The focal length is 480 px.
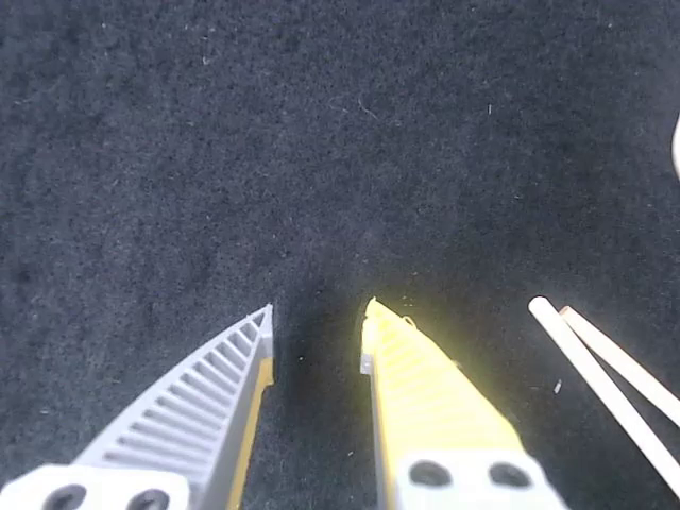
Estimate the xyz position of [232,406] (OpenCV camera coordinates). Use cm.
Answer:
(-1.7, 2.9, 8.9)

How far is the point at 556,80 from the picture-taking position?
0.142 m

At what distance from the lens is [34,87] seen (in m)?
0.133

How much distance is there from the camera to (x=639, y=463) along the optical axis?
141 millimetres

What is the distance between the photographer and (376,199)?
138 millimetres

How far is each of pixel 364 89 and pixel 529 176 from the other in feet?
0.177

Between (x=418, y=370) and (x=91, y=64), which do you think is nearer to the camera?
(x=418, y=370)

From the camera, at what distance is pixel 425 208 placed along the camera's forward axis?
139 millimetres

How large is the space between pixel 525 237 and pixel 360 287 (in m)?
0.050

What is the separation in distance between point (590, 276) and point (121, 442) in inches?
5.06

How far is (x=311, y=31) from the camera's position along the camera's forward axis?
0.138 meters

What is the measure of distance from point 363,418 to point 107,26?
0.131 m

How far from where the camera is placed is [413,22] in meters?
0.140

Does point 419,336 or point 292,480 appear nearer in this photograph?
point 419,336

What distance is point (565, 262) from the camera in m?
0.141

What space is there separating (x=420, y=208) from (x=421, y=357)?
50mm

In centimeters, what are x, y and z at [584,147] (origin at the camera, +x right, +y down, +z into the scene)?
(7.5, -3.0, 14.2)

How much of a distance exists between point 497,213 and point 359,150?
4.4 cm

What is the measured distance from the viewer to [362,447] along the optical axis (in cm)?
13.7

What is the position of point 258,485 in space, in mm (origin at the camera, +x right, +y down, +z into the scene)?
(-19, 66, 135)

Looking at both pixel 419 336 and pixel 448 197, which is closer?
pixel 419 336
